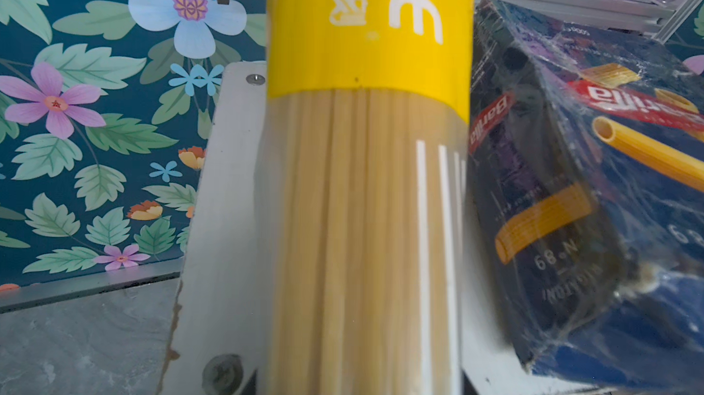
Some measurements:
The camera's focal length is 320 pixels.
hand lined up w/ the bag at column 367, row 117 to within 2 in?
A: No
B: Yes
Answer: A: No
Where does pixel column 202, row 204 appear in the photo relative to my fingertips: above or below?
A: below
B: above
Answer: B: above
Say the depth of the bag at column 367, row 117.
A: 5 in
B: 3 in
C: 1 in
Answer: B: 3 in
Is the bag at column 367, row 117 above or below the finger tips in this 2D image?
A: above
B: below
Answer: A: above
